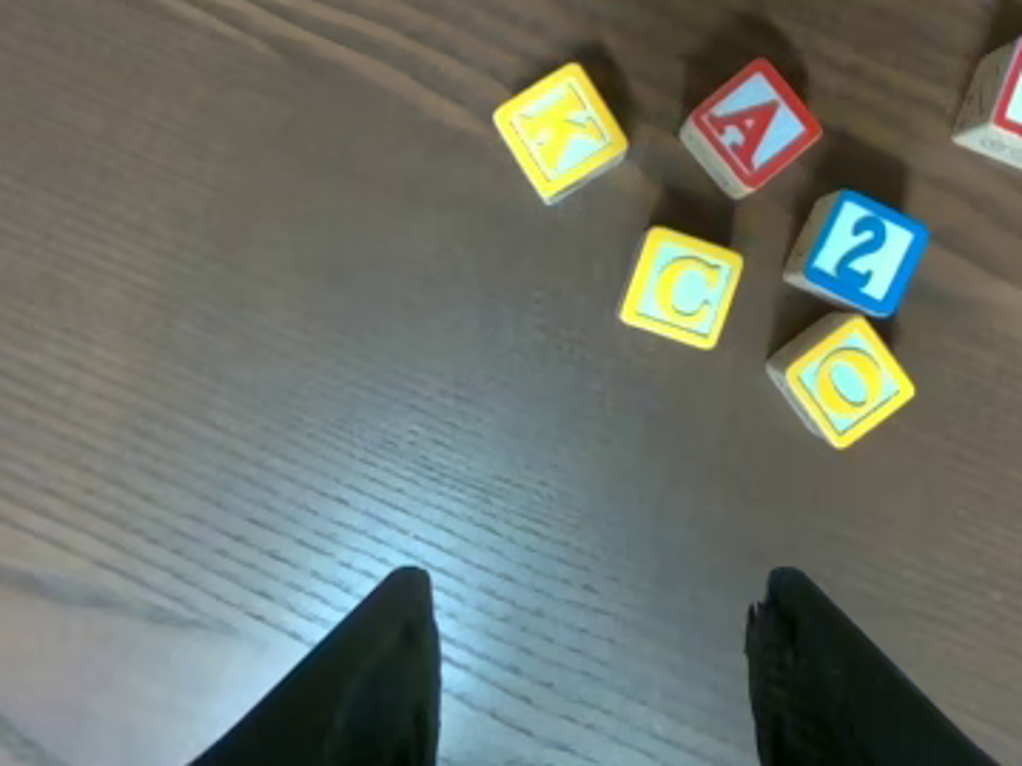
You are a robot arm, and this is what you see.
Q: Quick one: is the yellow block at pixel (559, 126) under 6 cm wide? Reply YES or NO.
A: YES
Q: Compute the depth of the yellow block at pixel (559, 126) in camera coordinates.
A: 27.1 cm
